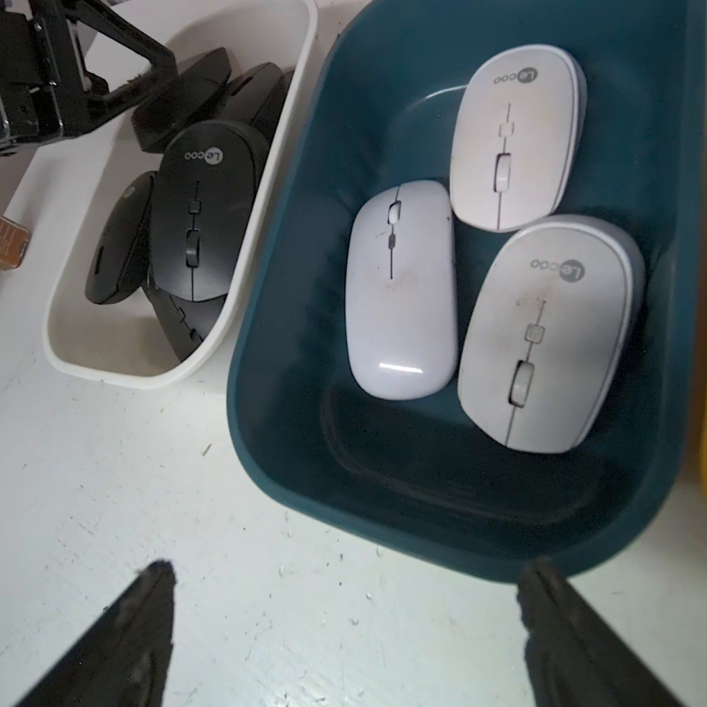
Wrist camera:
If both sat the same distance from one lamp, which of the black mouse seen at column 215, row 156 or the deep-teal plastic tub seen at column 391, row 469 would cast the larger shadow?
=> The deep-teal plastic tub.
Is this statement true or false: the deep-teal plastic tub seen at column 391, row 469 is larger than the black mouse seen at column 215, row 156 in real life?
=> True.
